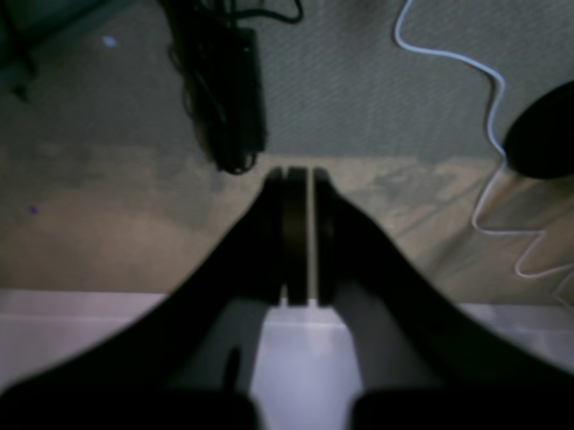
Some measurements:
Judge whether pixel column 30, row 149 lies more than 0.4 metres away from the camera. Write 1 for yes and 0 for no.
1
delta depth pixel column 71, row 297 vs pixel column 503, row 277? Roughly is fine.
~0.19 metres
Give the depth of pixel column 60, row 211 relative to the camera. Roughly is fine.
~0.83 metres
